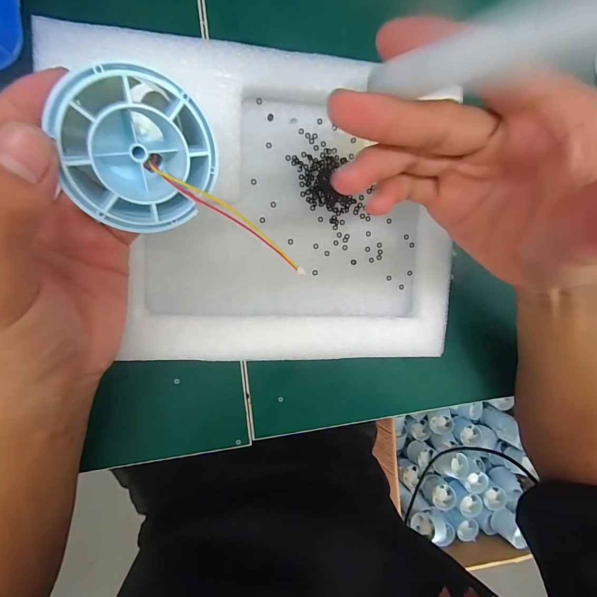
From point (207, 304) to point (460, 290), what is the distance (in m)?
0.197

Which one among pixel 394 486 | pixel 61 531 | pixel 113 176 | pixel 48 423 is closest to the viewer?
pixel 113 176

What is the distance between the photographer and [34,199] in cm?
9.7

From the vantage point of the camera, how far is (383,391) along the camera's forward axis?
25.7 cm

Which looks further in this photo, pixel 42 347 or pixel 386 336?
pixel 386 336

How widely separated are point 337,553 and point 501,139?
0.296m

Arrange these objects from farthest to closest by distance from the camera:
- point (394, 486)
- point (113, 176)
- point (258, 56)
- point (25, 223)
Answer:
point (394, 486) → point (258, 56) → point (113, 176) → point (25, 223)

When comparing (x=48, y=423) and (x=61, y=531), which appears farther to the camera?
(x=61, y=531)

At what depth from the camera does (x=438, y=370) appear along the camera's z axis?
10.40 inches

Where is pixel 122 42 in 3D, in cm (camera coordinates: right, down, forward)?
(-9.6, -14.0, 17.4)

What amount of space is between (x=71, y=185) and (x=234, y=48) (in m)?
0.137

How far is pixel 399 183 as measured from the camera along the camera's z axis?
15.9 centimetres

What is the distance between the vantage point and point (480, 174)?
15.1cm

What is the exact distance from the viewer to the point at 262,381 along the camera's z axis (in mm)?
236

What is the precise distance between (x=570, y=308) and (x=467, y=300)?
85 millimetres

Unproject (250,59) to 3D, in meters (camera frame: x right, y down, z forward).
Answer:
(-0.028, -0.138, 0.186)

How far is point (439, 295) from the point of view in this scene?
218 mm

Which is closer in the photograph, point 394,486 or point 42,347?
point 42,347

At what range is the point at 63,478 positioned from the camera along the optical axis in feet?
0.603

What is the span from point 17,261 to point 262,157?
14.9 centimetres

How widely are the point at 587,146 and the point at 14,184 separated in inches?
7.61

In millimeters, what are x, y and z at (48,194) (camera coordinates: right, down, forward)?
(-80, -33, 101)

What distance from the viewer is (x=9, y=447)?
14.5cm
